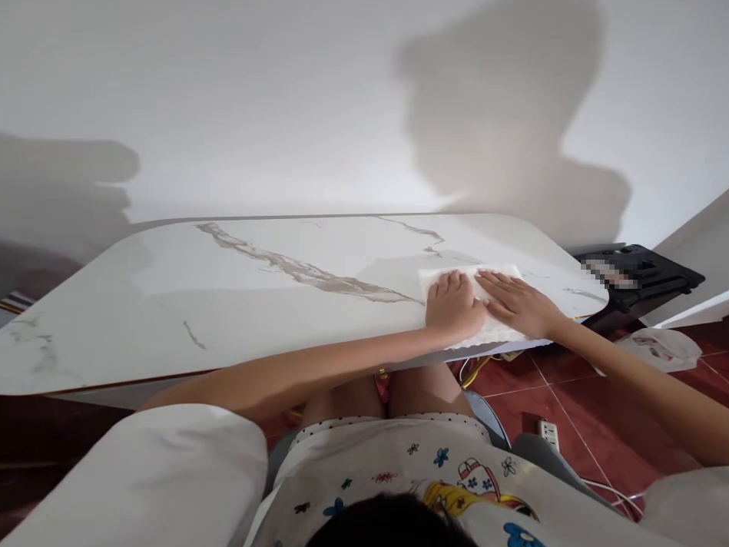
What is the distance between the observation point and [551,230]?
70.4 centimetres

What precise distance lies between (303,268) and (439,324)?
27.8 cm

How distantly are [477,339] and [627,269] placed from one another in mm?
746

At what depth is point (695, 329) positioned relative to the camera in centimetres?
115.7

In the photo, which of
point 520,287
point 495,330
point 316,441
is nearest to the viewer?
point 495,330

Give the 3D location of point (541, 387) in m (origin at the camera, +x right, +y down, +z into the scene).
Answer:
(0.812, 0.716, 0.970)

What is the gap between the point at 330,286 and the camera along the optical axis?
413 mm

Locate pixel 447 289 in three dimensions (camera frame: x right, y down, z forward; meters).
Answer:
(0.116, 0.031, 0.332)

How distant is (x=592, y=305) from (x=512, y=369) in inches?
39.20

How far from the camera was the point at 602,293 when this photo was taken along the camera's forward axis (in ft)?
1.105

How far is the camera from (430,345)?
0.254m

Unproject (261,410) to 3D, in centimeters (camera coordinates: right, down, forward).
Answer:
(-7.5, 14.1, 21.8)

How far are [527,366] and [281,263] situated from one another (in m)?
1.274

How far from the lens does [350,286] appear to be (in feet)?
1.337

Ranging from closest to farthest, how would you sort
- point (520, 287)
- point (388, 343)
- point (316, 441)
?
point (388, 343) → point (520, 287) → point (316, 441)

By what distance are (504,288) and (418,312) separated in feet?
0.438

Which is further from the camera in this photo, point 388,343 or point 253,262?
point 253,262

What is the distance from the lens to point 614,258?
65.9 centimetres

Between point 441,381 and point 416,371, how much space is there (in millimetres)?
66

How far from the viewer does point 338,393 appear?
51.8 cm

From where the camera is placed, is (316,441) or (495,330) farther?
(316,441)

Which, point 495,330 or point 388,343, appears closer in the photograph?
point 388,343

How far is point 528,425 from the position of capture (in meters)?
0.838
